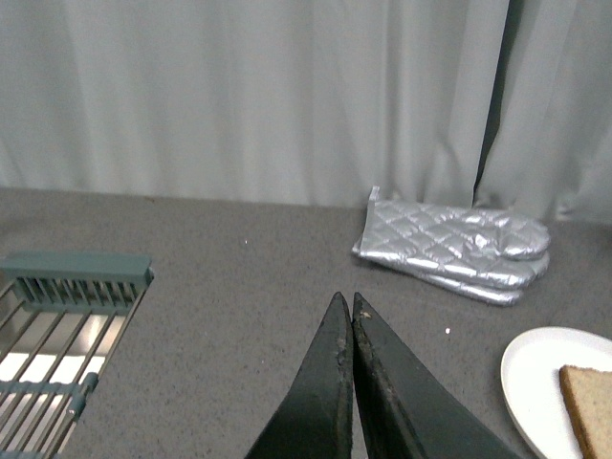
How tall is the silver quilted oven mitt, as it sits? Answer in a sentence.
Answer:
It stands 4.5 cm high.
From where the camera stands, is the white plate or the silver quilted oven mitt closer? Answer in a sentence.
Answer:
The closer one is the white plate.
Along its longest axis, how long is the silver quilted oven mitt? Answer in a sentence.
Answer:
It's about 25.0 cm long.
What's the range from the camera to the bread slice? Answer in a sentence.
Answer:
That's 36.5 cm.
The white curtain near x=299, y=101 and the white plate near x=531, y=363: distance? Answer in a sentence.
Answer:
That's roughly 44.4 cm.
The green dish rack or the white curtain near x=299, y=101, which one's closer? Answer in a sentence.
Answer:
The green dish rack is in front.
